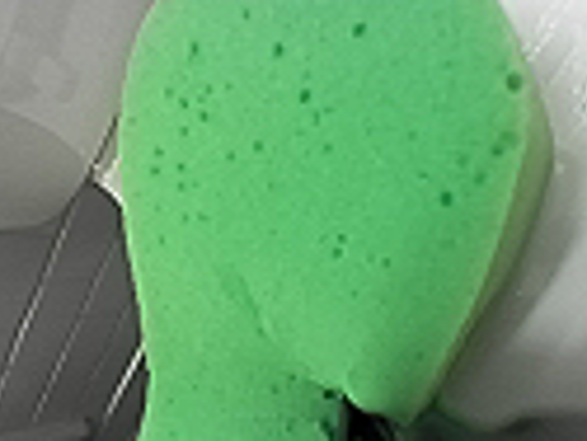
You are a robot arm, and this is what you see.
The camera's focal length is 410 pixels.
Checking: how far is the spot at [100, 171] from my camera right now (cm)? 30.7
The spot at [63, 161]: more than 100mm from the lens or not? Yes
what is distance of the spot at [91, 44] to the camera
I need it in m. 0.260
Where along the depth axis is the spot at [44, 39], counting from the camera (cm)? 24.5
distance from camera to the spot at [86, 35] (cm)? 25.6
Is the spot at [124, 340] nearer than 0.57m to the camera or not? No
